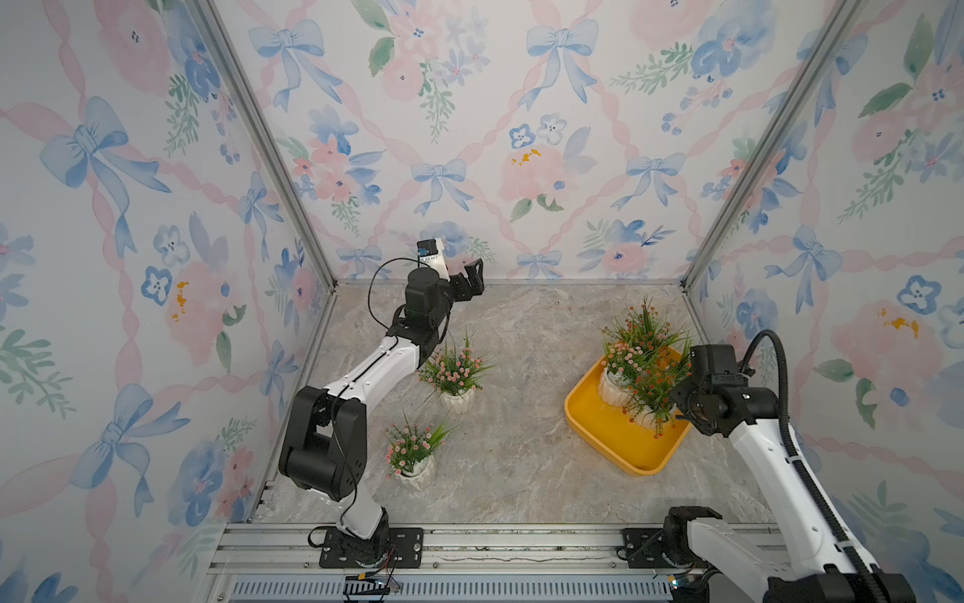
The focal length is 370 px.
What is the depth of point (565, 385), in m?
0.994
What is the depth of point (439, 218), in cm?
107.8
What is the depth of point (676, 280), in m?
1.265
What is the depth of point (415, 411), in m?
0.947
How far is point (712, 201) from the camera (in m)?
1.042
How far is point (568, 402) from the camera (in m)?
0.884
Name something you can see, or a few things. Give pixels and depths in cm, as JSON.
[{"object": "yellow storage box", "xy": [621, 438], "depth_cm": 82.4}, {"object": "potted plant pink flowers", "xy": [453, 373], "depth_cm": 84.1}, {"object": "potted plant pink front", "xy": [407, 443], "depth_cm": 74.6}]
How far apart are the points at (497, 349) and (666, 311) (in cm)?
54.1
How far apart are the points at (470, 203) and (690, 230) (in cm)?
65.6
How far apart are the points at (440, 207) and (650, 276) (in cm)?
73.2
